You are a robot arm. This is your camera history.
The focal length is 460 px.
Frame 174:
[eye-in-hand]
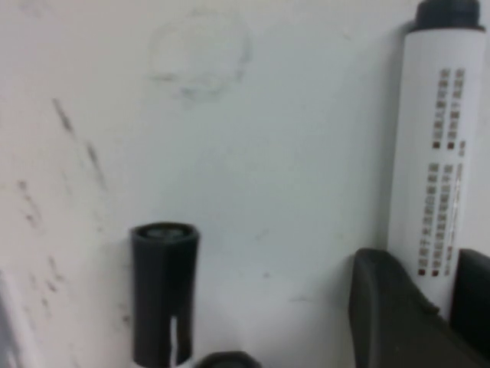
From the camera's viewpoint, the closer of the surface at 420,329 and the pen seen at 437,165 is the surface at 420,329.
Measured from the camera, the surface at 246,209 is 11.2 cm away.
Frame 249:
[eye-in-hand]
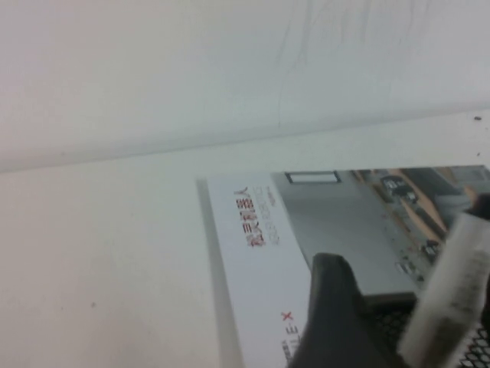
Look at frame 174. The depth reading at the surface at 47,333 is 11.6 cm.
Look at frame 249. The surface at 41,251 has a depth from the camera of 29.8 cm.
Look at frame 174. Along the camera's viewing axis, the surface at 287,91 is 10.7 cm out.
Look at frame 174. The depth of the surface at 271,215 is 11.3 cm.
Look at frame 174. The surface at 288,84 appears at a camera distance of 10.6 cm.
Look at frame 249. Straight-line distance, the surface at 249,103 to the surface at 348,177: 11.4 cm.
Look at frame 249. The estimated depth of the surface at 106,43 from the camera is 35.1 cm.
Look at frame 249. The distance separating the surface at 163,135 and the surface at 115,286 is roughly 17.5 cm.
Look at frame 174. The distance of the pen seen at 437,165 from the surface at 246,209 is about 4.4 cm.
